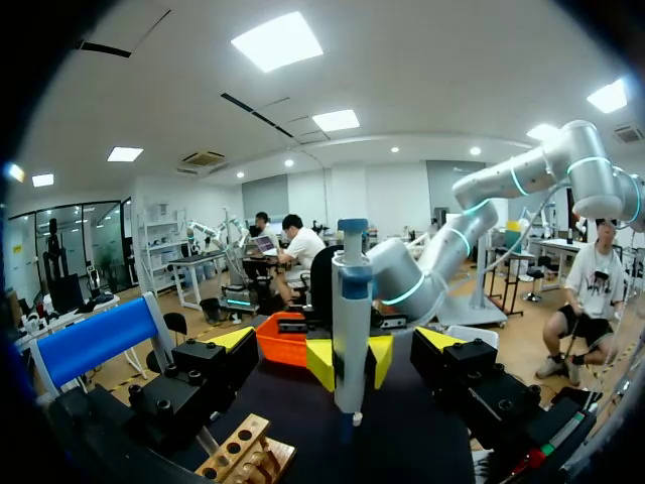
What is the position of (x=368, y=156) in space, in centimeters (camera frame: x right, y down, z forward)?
(81.6, -216.4, 447.9)

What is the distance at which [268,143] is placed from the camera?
3.421 meters

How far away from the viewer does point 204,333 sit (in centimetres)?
201.6

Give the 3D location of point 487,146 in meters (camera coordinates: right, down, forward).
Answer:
(3.178, -2.164, 3.139)

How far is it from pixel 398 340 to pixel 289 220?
200.1 cm

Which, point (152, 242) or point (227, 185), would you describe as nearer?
point (152, 242)

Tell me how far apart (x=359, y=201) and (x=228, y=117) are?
3495 millimetres

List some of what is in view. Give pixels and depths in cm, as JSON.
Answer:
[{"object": "pipette", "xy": [351, 314], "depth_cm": 11.7}]

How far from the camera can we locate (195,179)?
14.562 ft

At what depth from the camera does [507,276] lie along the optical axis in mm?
1718

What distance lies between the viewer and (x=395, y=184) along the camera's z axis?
16.231 ft

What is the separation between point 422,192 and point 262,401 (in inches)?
211.99

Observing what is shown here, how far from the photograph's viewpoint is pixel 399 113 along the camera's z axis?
8.320 feet

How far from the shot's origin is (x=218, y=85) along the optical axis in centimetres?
142.7

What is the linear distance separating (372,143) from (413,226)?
2.356 m

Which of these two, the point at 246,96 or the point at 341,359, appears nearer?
the point at 341,359

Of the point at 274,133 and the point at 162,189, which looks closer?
the point at 274,133

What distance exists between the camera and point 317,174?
213.68 inches
